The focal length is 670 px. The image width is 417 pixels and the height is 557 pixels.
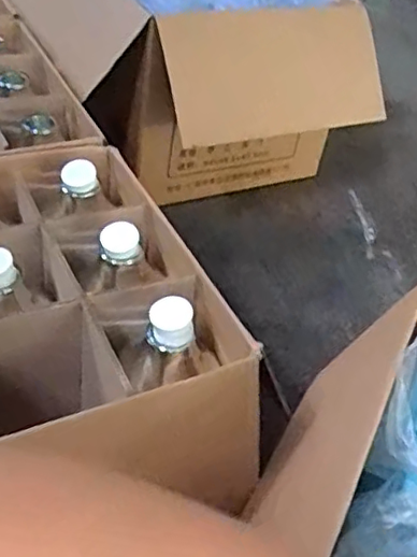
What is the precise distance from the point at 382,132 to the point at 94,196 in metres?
1.20

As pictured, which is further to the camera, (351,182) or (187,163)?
(351,182)

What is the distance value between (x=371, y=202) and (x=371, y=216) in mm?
63

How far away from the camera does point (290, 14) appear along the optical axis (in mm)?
1254

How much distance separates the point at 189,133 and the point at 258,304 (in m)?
0.36

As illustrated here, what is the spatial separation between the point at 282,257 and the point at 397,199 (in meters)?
0.43

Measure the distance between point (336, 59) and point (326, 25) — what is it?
0.08m

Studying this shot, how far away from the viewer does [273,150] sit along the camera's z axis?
4.788ft

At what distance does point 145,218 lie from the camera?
0.91 meters

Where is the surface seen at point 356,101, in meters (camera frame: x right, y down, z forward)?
(0.313, -0.374, 1.392)

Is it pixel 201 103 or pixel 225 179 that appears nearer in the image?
pixel 201 103

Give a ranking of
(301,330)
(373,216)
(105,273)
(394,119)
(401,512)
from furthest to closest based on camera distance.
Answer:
(394,119), (373,216), (301,330), (105,273), (401,512)

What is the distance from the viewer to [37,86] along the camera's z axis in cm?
102.5

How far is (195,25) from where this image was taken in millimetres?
1199

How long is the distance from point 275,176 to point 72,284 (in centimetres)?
79.9

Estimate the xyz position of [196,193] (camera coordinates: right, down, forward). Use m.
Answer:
(-0.027, -0.190, 1.476)

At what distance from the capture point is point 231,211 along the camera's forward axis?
1.47 meters

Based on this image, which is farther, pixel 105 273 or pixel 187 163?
pixel 187 163

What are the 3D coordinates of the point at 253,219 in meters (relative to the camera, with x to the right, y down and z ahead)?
(0.099, -0.130, 1.473)

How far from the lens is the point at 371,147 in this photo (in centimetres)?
179.5

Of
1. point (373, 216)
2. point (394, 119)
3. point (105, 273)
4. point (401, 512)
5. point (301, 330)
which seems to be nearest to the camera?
point (401, 512)

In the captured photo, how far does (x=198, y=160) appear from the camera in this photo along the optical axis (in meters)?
1.37

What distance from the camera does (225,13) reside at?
121.0 centimetres
